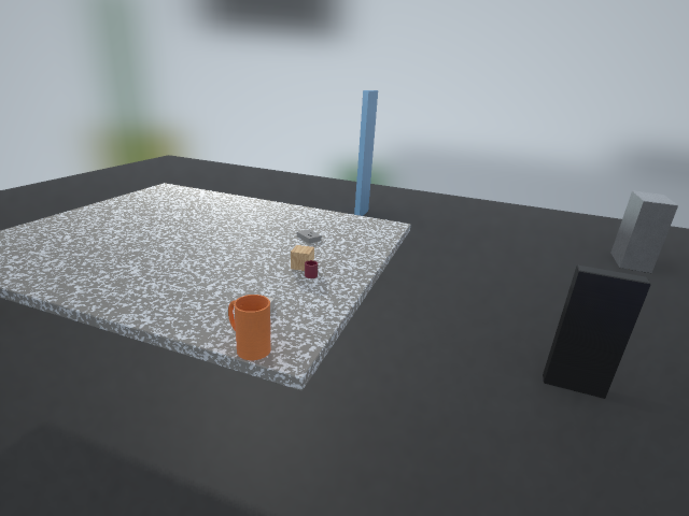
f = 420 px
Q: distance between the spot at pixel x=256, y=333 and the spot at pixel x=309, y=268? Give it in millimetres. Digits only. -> 353
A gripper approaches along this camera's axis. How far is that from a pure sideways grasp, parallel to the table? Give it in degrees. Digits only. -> 24
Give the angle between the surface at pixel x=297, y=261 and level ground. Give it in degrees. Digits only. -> 90
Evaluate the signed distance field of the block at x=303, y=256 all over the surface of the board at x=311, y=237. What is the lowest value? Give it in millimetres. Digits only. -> 142
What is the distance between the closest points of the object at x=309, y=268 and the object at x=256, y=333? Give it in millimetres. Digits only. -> 293
